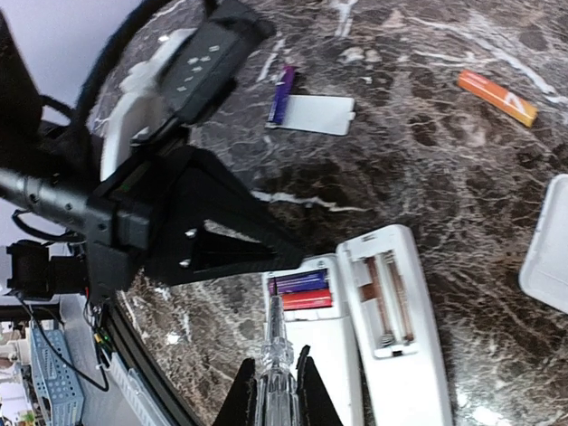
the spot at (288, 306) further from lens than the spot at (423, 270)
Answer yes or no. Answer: Yes
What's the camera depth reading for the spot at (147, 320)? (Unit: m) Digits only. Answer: 0.306
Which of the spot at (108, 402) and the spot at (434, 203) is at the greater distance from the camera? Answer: spot at (108, 402)
